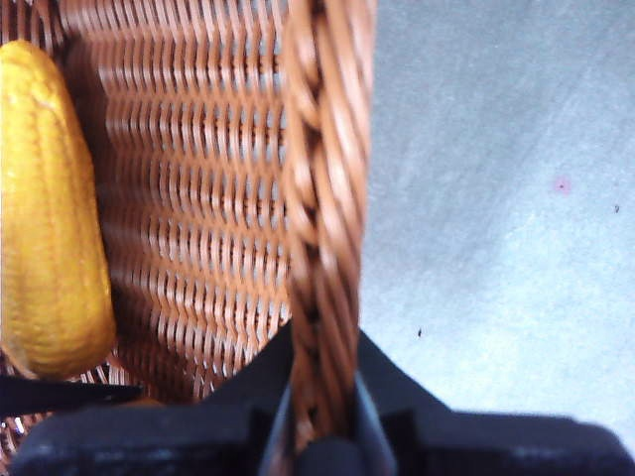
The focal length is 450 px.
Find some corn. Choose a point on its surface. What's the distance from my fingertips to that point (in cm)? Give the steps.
Where the fingertips would meet: at (324, 322), depth ≈ 13.4 cm
Corn: at (50, 208), depth ≈ 18.0 cm
Forward = object depth - fingertip depth = 18.0 - 13.4 = 4.6 cm
Right of the fingertips ≈ -11.0 cm
Down from the fingertips ≈ -3.7 cm
Distance = sqrt(forward^2 + right^2 + down^2) = sqrt(4.6^2 + (-11.0)^2 + (-3.7)^2) = 12.5 cm
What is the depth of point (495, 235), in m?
0.298
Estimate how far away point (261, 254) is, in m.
0.172
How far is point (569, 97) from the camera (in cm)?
27.8
